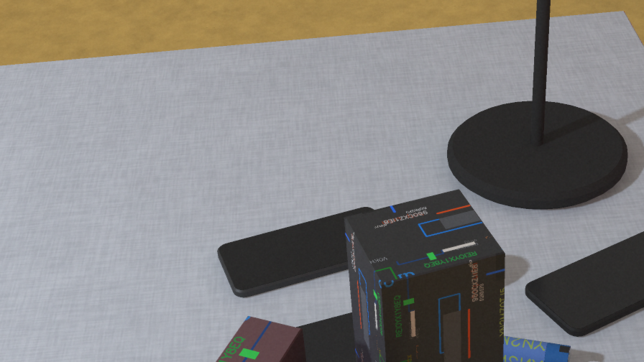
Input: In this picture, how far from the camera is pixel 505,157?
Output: 1.049 metres.
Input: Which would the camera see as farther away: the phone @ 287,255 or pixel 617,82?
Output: Pixel 617,82.
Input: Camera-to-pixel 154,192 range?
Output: 1.079 metres.
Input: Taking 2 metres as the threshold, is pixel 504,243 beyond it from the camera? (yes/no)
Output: No.
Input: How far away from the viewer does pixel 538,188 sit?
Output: 1.006 metres.
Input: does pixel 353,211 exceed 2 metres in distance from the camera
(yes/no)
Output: No.
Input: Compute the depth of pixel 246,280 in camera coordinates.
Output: 0.949 metres.
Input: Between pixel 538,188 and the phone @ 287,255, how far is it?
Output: 0.230 metres.
